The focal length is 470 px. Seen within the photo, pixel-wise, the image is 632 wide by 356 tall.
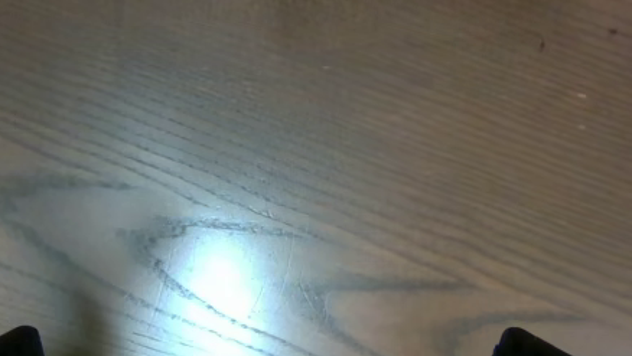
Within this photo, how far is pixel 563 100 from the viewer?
0.914ft

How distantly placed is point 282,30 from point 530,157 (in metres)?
0.161

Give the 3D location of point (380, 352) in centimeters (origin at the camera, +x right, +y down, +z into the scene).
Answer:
(4.2, 11.7, 31.6)

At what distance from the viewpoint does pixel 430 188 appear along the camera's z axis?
28.5 cm

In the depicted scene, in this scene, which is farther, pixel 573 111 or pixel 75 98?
pixel 573 111

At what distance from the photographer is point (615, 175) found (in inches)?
11.66

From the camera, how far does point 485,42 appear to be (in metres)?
0.264

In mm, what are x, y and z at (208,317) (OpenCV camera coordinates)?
(-70, 90, 294)

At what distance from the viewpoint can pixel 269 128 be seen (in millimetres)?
263

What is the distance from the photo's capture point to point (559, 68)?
273mm

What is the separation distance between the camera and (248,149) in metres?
0.265

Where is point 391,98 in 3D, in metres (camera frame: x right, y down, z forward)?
(0.041, -0.044, 0.267)

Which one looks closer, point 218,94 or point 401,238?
point 218,94

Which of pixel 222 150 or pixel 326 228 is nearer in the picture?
pixel 222 150

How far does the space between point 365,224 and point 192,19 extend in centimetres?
15.3

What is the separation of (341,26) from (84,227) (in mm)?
187

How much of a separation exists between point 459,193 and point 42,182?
0.804 feet

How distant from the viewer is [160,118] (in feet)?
0.832

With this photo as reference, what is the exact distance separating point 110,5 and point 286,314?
0.209 metres

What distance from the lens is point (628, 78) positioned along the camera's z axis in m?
0.279

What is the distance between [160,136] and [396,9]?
14.4 cm
